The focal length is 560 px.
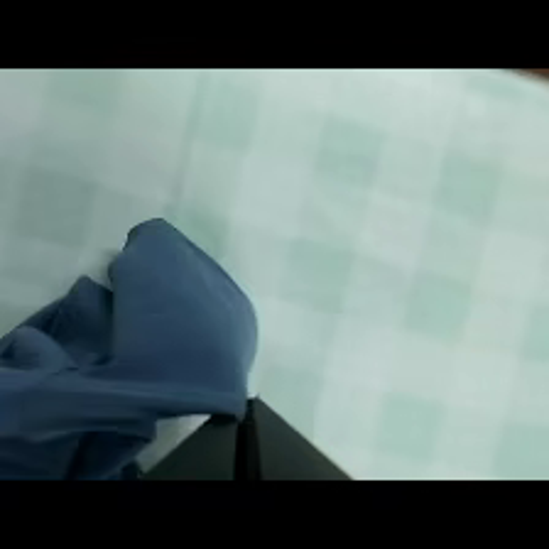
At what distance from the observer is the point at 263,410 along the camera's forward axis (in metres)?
0.180

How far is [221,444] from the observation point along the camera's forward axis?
0.152 metres

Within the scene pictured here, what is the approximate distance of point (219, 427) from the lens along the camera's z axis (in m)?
0.165

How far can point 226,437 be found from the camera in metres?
0.157

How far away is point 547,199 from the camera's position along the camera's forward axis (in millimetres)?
353
